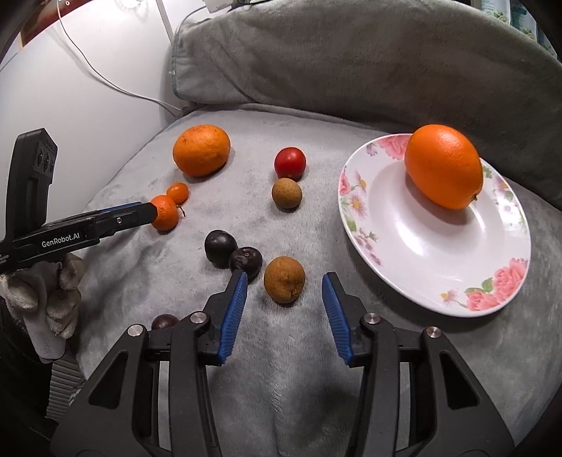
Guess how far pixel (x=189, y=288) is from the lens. 16 cm.
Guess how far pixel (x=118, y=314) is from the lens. 14 cm.
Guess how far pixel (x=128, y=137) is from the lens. 34 cm.
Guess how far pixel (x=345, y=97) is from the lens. 24 cm.
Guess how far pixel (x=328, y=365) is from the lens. 10 cm.
